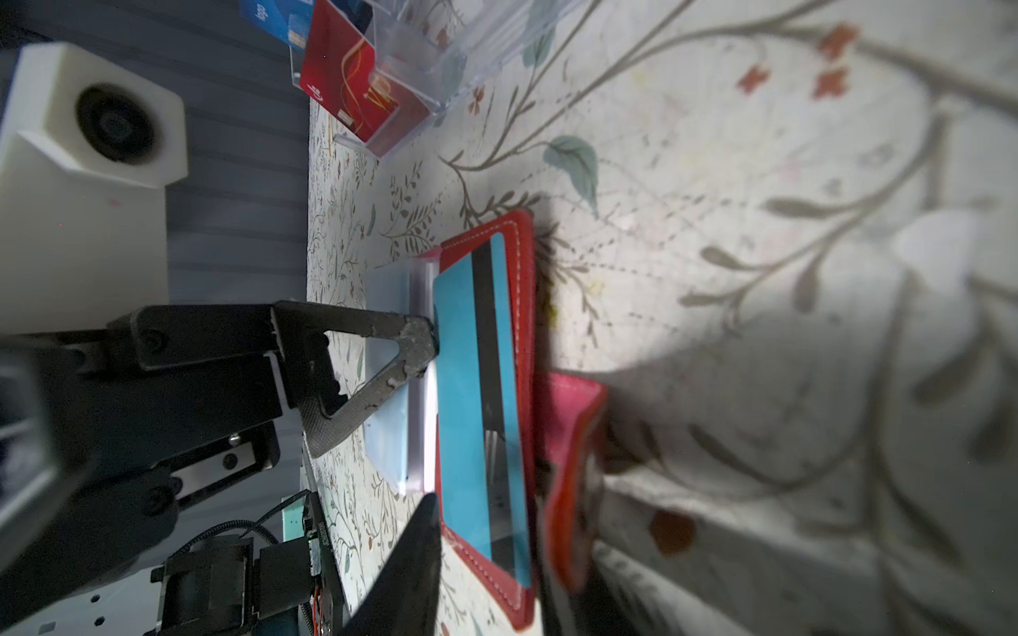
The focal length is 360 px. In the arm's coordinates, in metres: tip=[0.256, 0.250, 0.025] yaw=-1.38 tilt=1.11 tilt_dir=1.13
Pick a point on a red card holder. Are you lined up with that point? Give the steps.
Red card holder: pixel (514, 597)
Where the gripper would land, going straight down: (505, 508)
Gap right in the image: about 0.002 m
Gap up in the image: about -0.021 m
Image right, in the arm's axes = (cos(yaw), sin(yaw)) = (cos(-1.38), sin(-1.38)) = (0.190, -0.982)
Image up, in the arm's axes = (-sin(yaw), cos(yaw)) = (0.982, 0.190)
Move = gap right * image right + gap up * image up = 0.002 * (0.190, -0.982) + (-0.021) * (0.982, 0.190) = (-0.020, -0.006) m
New position = tip + move = (0.256, 0.250) + (-0.020, -0.006) = (0.236, 0.244) m
Length of the move = sqrt((-0.020)^2 + (-0.006)^2) = 0.021 m
Lined up (within 0.02 m)? 0.021 >= 0.02, so no
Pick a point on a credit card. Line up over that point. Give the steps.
Credit card: pixel (475, 363)
Where the gripper would land, going straight down: (505, 508)
Gap right in the image: about -0.013 m
Gap up in the image: about 0.036 m
Image right, in the arm's axes = (cos(yaw), sin(yaw)) = (cos(-1.38), sin(-1.38)) = (0.190, -0.982)
Image up, in the arm's axes = (-sin(yaw), cos(yaw)) = (0.982, 0.190)
Move = gap right * image right + gap up * image up = -0.013 * (0.190, -0.982) + 0.036 * (0.982, 0.190) = (0.033, 0.020) m
New position = tip + move = (0.256, 0.250) + (0.033, 0.020) = (0.289, 0.270) m
Length of the move = sqrt(0.033^2 + 0.020^2) = 0.039 m
Lined up before the move (within 0.02 m)? 0.039 >= 0.02, so no
